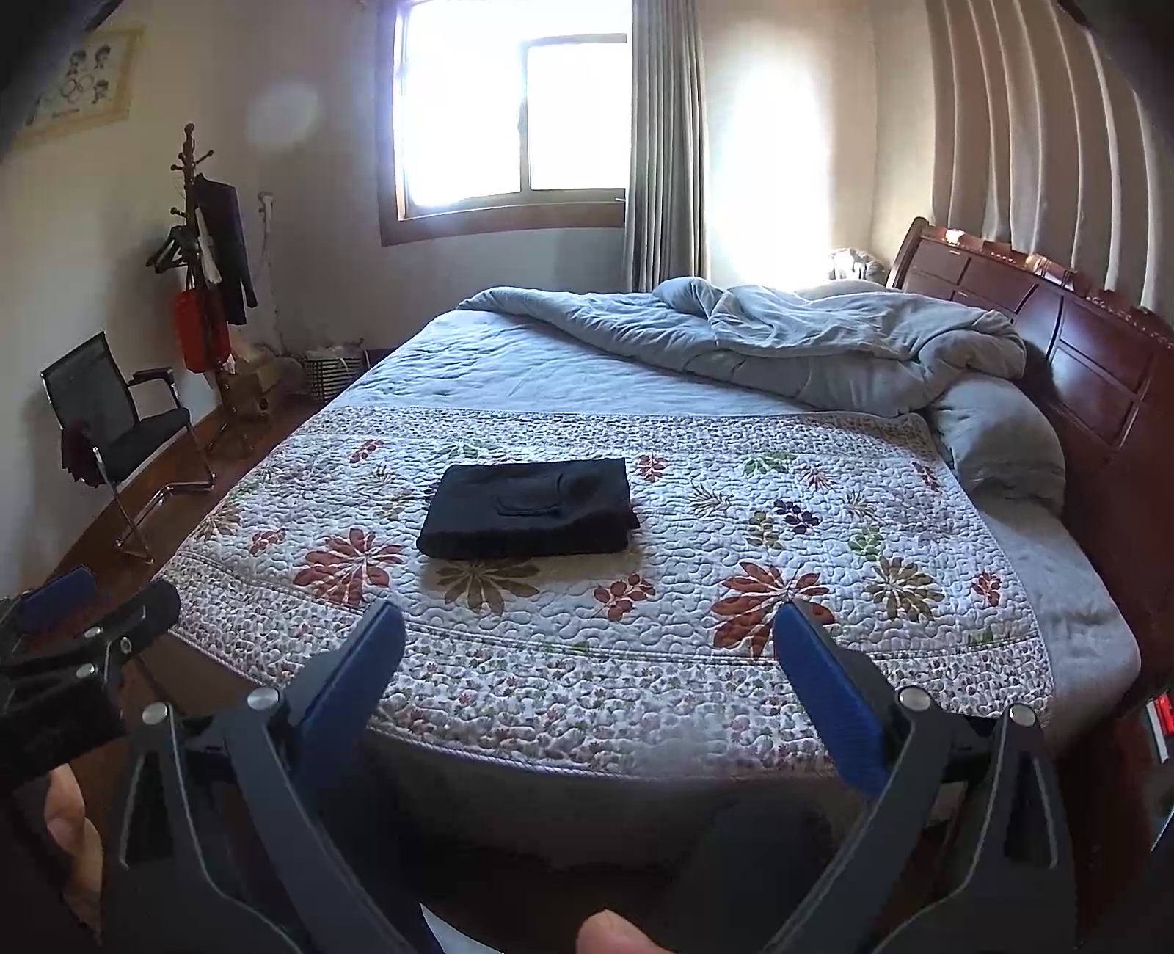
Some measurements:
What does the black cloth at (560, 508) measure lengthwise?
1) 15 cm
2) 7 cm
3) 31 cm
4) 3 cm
3
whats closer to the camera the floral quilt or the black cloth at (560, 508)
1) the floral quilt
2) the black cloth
1
